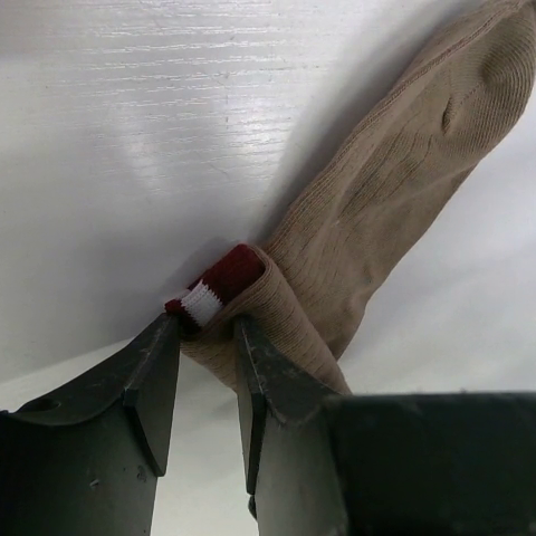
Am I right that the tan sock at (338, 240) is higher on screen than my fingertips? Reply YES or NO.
YES.

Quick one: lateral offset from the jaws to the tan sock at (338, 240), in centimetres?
From here, 5 centimetres to the right.

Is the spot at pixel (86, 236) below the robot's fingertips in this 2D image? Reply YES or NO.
NO.

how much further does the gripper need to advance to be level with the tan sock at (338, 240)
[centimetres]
The tan sock at (338, 240) is 3 centimetres ahead.

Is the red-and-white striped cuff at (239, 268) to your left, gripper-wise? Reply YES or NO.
NO

